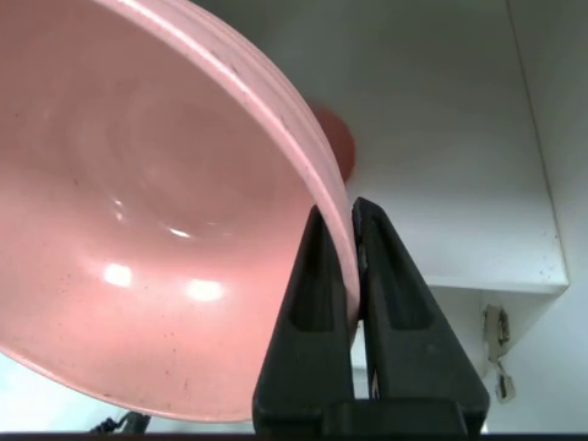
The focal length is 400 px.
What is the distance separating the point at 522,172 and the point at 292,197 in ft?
0.860

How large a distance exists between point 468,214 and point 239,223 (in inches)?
8.69

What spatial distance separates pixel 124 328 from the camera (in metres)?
0.159

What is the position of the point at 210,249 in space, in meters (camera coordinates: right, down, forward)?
(-0.033, 0.012, 0.164)

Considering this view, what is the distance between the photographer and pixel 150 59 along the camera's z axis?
12.0 cm

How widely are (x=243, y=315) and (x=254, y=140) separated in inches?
2.62

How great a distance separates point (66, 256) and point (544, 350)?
34.5 cm

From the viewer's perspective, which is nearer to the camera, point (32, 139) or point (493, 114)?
point (32, 139)

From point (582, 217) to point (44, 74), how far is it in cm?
30.0

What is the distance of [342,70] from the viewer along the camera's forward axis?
42.9 cm

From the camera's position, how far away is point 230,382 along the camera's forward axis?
0.144 metres

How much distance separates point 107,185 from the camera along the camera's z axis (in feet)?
0.519

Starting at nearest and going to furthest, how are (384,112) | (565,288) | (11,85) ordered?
1. (11,85)
2. (565,288)
3. (384,112)

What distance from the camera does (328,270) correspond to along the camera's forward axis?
0.091 metres

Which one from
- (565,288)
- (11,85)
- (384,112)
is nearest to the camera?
(11,85)

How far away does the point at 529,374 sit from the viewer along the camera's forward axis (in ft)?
1.132

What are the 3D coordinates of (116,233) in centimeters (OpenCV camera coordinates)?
(-7.0, 0.5, 16.6)

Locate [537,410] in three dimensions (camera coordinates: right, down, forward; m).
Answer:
(0.209, 0.164, 0.332)

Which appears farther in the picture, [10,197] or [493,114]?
[493,114]

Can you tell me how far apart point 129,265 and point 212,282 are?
0.035 metres

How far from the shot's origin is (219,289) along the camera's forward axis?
0.163 meters

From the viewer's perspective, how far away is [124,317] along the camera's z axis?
0.528 ft
